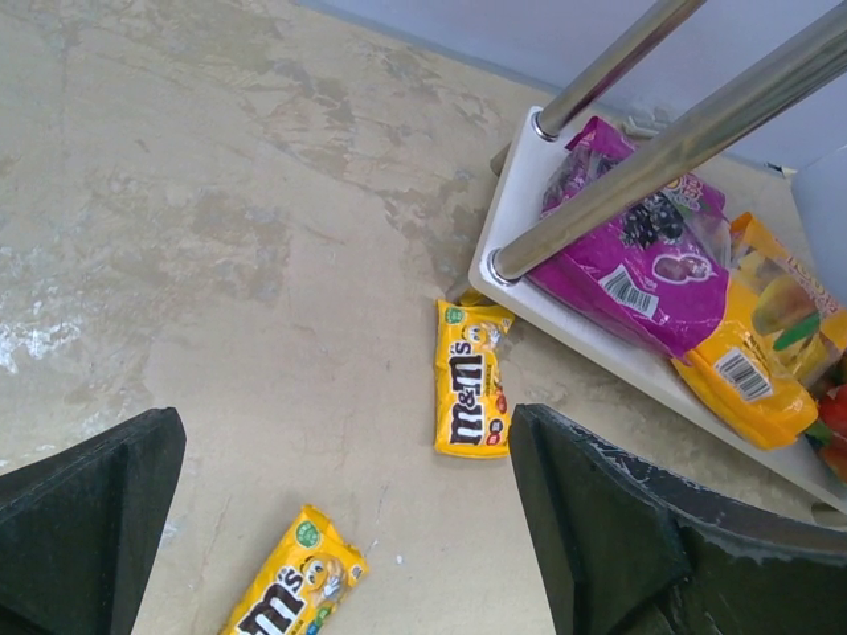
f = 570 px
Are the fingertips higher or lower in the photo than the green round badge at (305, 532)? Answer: higher
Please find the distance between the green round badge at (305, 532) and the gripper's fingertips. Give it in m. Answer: 0.220 meters
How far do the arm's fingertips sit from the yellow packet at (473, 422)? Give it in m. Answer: 0.286 meters
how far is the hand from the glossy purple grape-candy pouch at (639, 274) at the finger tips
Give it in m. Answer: 0.333 meters
